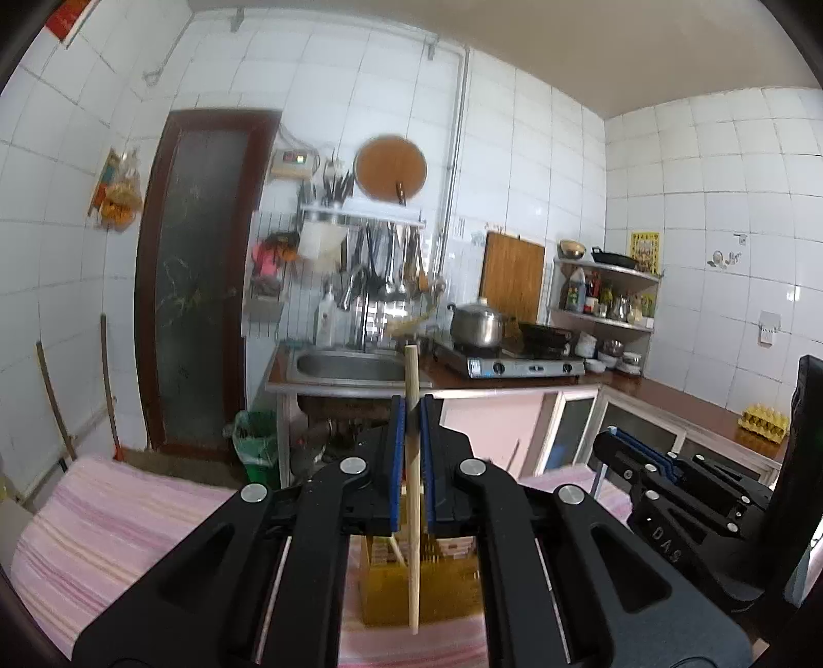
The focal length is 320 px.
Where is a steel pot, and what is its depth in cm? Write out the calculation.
Pixel: (476, 323)
Edges: (451, 322), (504, 322)
Apparent size = 504 - 451 = 53 px
Actual size ≈ 23.2 cm
Distance = focal length · actual size / apparent size = 320 · 23.2 / 53 = 140.1 cm
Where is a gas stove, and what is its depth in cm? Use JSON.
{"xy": [498, 363], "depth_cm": 125.4}
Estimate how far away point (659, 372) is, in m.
1.538
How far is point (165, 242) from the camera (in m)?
1.172
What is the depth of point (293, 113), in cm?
123.5
